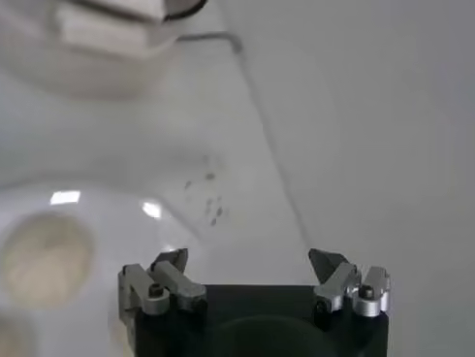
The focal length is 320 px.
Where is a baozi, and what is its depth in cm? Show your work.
Pixel: (45, 256)
Edge pixels: (17, 227), (75, 292)
Size in the image = sqrt((75 - 17)**2 + (292 - 227)**2) = 87 px
Physical size ~ 8.4 cm
Depth = focal length * physical size / size in the image = 320 * 8.4 / 87 = 30.9 cm
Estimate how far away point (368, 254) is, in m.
0.448
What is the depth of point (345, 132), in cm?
47.5
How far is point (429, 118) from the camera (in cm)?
37.6
